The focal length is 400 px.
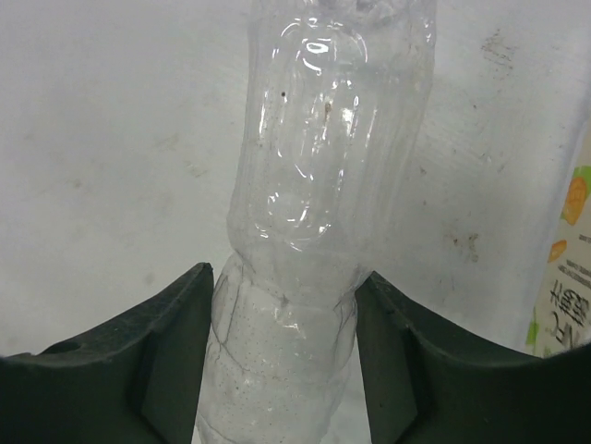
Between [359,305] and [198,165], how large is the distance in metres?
0.143

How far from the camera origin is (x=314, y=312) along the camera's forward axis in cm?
14.7

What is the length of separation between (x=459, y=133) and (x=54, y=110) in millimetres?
242

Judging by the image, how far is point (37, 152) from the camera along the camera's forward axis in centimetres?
25.8

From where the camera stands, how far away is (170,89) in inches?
9.14

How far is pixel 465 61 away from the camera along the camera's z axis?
198 mm

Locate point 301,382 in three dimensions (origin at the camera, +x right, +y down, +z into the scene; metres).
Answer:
(0.002, 0.064, 0.160)

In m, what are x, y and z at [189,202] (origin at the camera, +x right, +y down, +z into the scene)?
(-0.063, -0.012, 0.240)

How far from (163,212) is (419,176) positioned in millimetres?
150

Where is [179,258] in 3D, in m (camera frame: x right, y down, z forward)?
(-0.072, 0.023, 0.246)

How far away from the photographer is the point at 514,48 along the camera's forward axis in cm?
19.2

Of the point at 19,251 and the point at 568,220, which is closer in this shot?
the point at 568,220

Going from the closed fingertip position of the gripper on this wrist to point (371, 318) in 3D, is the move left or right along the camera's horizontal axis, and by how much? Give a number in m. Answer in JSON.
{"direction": "right", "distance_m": 0.027}

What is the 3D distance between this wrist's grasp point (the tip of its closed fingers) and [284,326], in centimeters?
2.1

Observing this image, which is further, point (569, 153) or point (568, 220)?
point (569, 153)

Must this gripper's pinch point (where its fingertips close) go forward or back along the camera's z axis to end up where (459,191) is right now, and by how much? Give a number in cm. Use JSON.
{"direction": "forward", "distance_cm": 5.7}

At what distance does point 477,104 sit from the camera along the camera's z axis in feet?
0.653

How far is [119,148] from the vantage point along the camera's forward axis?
245 millimetres

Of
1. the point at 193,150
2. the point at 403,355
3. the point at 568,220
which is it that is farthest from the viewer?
the point at 193,150

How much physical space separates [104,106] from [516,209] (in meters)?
0.241

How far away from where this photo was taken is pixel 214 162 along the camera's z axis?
23.3cm

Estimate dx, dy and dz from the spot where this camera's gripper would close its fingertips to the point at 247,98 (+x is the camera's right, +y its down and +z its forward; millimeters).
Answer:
(-21, -85, 67)

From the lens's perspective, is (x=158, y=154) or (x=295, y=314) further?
(x=158, y=154)

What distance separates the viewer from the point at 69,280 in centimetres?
26.7

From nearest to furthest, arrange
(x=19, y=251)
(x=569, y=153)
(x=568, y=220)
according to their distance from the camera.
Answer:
(x=568, y=220) < (x=569, y=153) < (x=19, y=251)

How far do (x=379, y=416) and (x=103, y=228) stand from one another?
0.701 feet

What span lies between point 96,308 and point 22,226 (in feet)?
0.251
